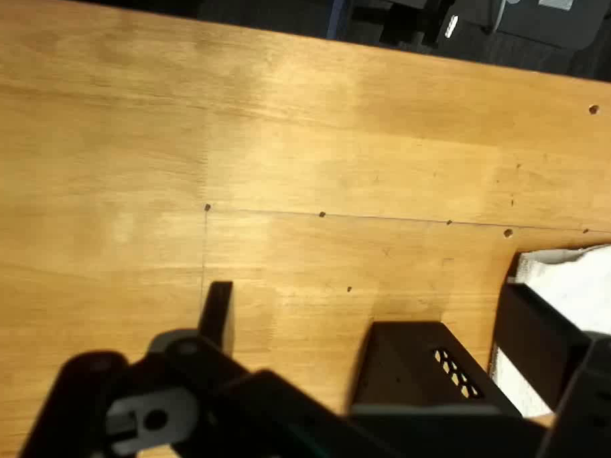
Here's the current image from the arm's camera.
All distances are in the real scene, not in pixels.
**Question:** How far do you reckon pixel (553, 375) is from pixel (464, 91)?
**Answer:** approx. 33.1 cm

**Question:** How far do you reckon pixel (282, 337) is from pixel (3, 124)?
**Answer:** approx. 30.3 cm

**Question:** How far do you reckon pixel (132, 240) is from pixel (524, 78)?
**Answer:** approx. 35.7 cm

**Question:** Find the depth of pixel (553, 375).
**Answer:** approx. 13.3 cm

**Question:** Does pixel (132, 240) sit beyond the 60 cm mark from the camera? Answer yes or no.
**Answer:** no

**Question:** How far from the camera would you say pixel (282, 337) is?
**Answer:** approx. 48.5 cm

